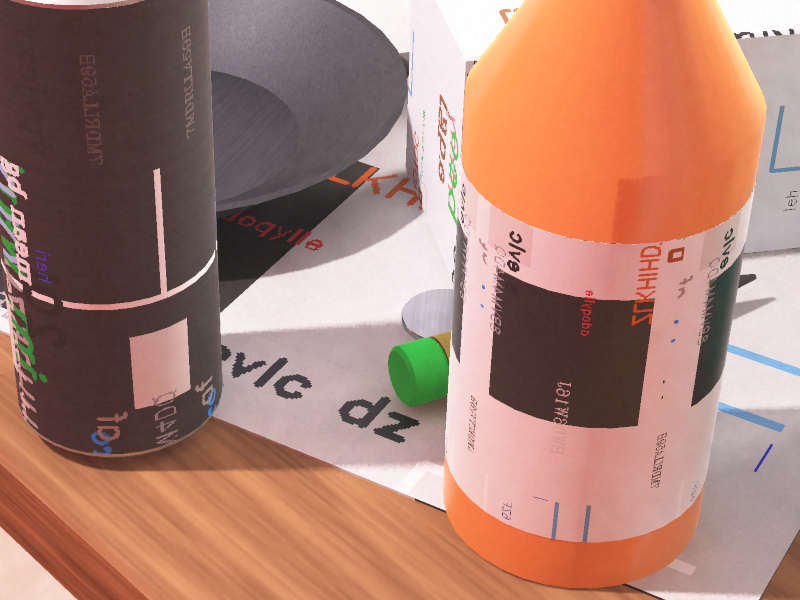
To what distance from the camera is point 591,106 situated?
1.207 feet

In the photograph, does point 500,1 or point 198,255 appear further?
point 500,1

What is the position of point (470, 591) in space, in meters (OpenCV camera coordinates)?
(0.017, 0.069, 0.436)

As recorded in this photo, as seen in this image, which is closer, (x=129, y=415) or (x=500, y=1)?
(x=129, y=415)

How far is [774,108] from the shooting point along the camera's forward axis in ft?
1.708

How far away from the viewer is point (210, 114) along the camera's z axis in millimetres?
433

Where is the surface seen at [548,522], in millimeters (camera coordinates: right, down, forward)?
(34, 51, 426)

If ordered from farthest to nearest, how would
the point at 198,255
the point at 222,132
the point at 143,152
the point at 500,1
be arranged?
the point at 222,132 → the point at 500,1 → the point at 198,255 → the point at 143,152

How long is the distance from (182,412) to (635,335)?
0.422 ft

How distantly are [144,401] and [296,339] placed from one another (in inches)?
2.64

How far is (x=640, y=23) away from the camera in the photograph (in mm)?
365

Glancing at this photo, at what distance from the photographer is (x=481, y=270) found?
40.1 cm

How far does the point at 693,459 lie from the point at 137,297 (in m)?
0.136

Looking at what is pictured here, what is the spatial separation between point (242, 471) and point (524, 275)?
113 mm

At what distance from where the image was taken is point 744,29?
1.663 feet

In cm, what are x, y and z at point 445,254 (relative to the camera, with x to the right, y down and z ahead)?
(1.3, -1.3, 53.9)

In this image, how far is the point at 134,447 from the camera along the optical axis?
46.3cm

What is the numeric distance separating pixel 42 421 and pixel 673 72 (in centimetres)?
19.0

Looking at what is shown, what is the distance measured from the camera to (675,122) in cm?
36.8

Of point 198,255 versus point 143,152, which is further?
point 198,255

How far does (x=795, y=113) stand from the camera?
1.716 ft

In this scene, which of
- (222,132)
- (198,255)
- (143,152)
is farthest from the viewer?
(222,132)

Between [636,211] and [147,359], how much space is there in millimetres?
136
